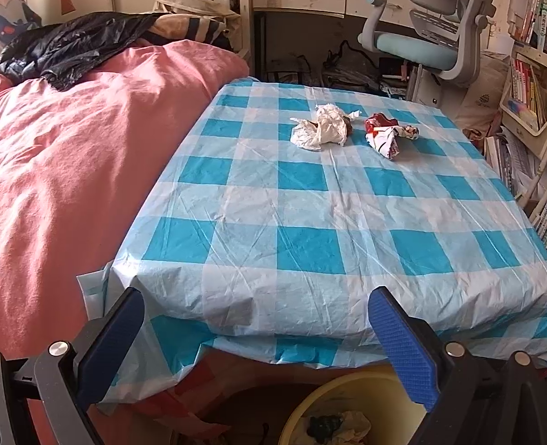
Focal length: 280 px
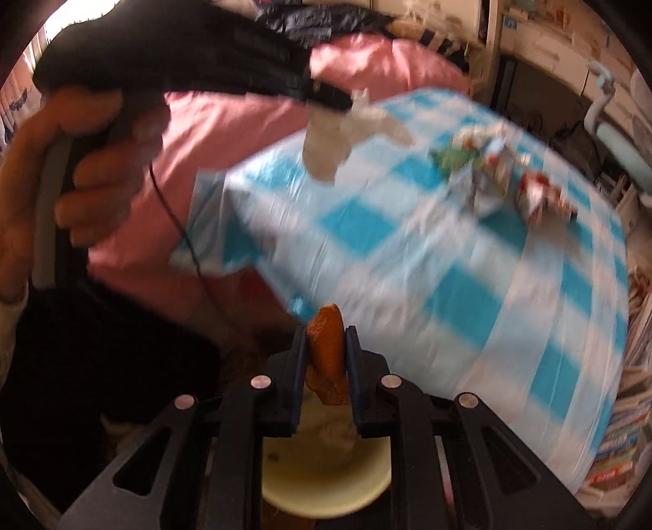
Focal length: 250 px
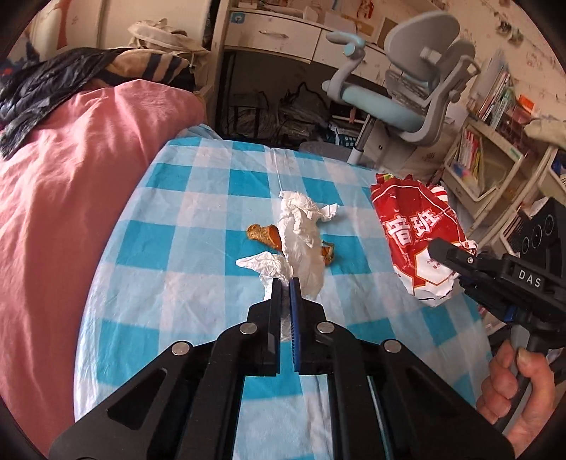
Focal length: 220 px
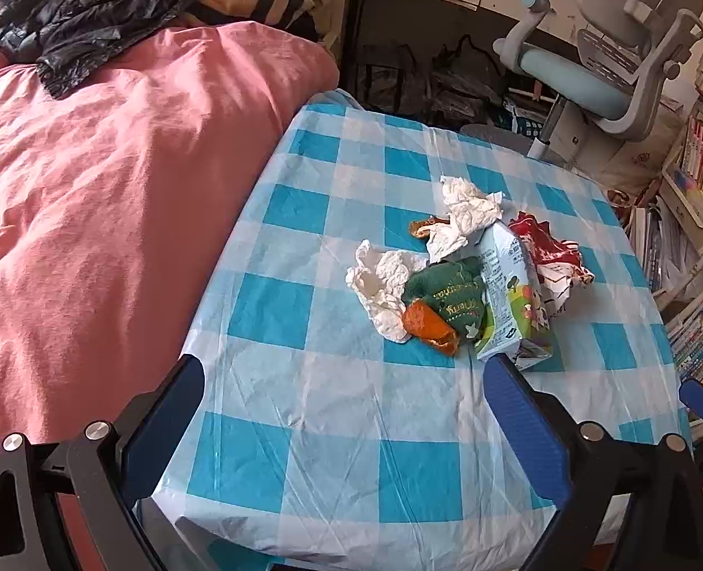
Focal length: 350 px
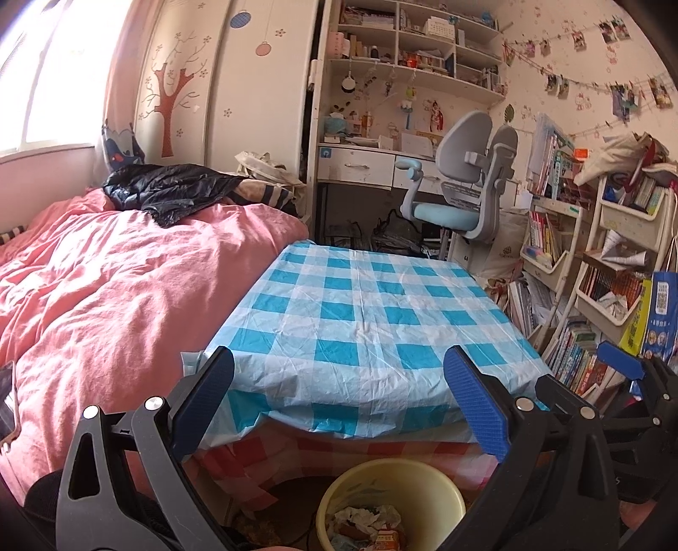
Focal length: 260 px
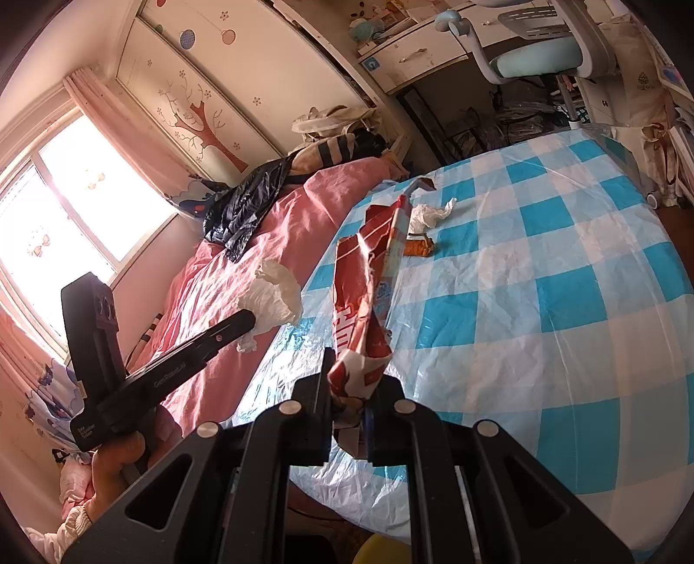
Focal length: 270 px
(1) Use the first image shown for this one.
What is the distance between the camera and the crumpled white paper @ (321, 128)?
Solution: 14.5 inches
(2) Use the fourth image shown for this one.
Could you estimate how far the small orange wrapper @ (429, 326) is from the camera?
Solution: 9.7 inches
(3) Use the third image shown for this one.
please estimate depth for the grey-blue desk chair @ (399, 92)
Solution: 20.5 inches
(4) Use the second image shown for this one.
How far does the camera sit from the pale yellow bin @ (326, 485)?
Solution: 13.8 inches
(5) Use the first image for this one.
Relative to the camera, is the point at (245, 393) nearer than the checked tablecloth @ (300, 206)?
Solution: No
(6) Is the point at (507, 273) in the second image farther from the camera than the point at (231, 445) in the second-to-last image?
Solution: No
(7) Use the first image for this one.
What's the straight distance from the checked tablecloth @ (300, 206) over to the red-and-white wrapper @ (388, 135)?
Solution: 6.7 inches
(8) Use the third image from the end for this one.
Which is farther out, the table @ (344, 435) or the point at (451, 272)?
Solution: The point at (451, 272)
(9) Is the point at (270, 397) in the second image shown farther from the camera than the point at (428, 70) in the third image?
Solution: No
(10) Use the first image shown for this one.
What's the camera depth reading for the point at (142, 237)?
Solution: 9.2 inches
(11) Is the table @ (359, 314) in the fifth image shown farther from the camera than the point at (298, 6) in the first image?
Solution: No
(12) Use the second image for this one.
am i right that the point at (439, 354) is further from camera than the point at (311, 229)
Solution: No
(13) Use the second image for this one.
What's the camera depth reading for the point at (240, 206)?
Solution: 8.8 inches
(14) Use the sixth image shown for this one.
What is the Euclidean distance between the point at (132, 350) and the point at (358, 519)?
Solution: 61.8 inches
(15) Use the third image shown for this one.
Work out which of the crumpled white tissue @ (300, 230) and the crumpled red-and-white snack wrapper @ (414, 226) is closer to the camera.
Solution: The crumpled white tissue
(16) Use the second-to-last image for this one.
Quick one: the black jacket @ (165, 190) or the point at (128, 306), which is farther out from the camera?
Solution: The black jacket @ (165, 190)
